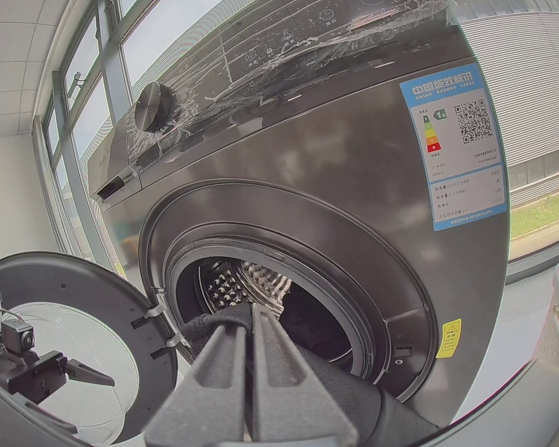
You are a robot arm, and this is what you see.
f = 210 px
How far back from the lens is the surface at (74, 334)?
Approximately 8.7 inches.

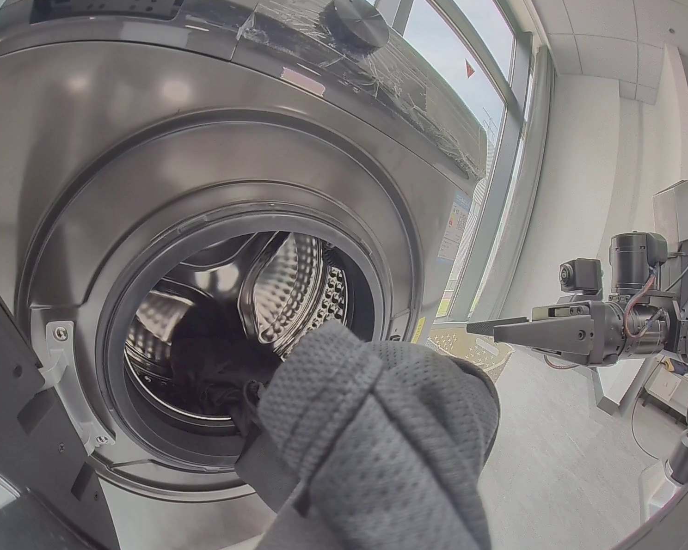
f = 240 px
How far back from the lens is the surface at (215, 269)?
Approximately 16.7 inches.

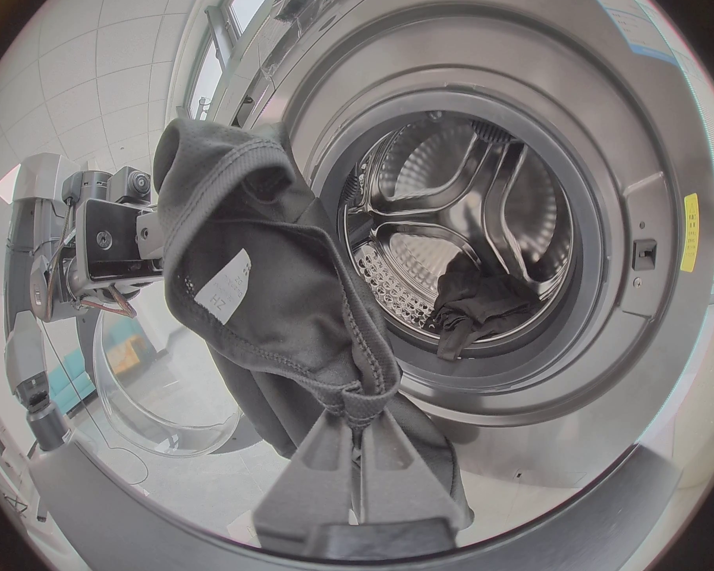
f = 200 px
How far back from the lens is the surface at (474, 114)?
Approximately 3.9 inches.

